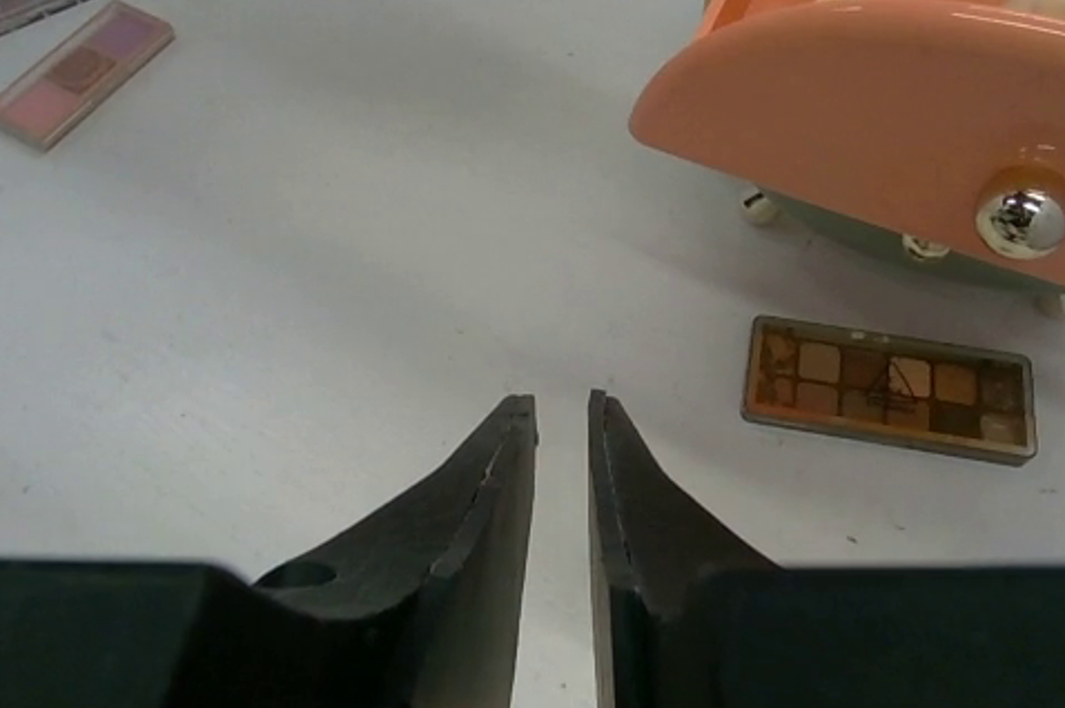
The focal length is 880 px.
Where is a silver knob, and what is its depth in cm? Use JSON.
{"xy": [1021, 223], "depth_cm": 20.8}
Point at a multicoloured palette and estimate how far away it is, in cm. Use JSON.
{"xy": [827, 379], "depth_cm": 40.3}
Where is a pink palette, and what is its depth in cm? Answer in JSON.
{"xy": [41, 107], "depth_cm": 48.7}
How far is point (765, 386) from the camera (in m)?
0.401
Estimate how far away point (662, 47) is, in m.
0.515
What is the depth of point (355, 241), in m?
0.450
